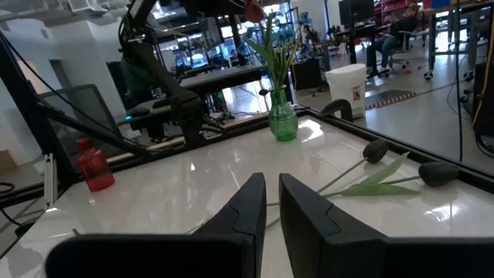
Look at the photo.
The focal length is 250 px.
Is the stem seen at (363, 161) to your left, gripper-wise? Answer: no
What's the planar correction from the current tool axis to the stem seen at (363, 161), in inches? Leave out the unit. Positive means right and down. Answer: [8, 6]
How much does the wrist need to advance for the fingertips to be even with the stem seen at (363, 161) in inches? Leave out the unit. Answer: 13
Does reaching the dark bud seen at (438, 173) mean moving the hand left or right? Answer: right
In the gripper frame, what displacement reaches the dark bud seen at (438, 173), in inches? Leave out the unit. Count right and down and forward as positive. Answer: [10, 4, 8]
